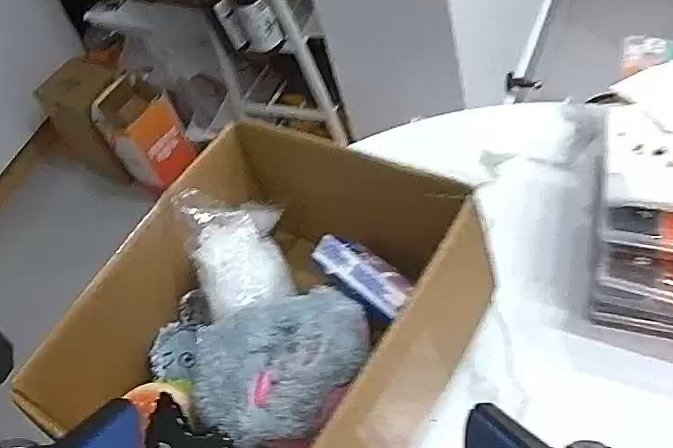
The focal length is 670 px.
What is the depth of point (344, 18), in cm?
109.2
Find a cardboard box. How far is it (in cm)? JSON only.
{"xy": [70, 91], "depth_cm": 152.2}
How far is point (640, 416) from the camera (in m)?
0.312
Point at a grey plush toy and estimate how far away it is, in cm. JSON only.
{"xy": [274, 369], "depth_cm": 31.0}
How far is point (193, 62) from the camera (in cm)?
140.9
